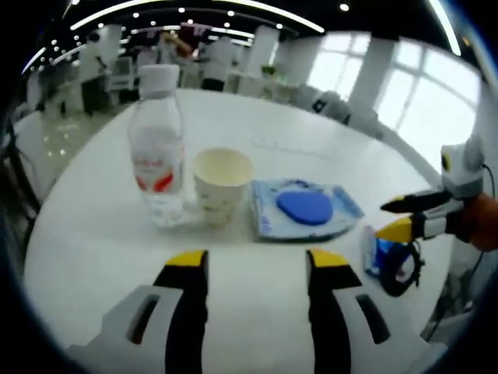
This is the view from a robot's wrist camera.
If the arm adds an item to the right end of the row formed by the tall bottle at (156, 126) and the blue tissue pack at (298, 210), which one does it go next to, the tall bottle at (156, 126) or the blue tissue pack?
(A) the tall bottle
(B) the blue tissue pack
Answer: B
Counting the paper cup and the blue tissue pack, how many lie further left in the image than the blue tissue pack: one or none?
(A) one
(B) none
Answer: A
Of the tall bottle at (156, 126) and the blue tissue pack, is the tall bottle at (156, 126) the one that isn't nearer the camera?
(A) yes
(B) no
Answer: B
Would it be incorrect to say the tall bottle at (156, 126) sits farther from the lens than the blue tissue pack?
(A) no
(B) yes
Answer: B
